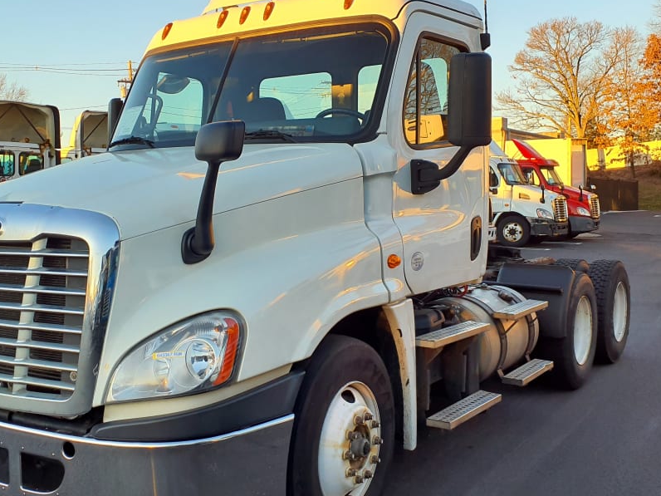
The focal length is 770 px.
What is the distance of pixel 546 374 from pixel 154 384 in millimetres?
4576

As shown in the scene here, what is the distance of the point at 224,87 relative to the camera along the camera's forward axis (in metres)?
4.34

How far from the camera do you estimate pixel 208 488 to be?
9.44 ft

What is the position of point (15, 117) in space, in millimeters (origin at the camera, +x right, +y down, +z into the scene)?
(-8062, -3337, 19146)

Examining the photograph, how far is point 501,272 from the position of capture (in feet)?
22.0

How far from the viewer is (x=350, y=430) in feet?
11.5

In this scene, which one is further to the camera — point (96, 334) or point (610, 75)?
point (610, 75)

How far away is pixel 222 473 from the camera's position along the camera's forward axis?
2910 millimetres

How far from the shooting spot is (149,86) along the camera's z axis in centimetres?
468

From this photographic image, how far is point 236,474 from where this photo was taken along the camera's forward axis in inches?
116

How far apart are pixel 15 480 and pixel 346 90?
249 centimetres

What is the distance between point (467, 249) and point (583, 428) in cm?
169

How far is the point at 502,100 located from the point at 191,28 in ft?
173

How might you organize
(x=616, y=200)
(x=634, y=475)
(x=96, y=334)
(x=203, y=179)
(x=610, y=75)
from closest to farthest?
1. (x=96, y=334)
2. (x=203, y=179)
3. (x=634, y=475)
4. (x=616, y=200)
5. (x=610, y=75)

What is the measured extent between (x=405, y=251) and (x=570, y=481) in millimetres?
1683

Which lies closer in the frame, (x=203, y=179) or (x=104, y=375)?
(x=104, y=375)

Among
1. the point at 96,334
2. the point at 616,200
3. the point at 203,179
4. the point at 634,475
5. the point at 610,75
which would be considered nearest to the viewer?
the point at 96,334

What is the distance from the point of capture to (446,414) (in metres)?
4.36

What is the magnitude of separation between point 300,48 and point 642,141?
53121 mm

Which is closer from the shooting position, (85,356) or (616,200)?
(85,356)

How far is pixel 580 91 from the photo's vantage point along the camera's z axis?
56.0 meters

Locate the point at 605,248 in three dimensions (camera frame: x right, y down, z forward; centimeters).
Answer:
(705, -1, 2031)

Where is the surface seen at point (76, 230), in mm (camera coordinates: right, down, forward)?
(-958, -66, 2851)
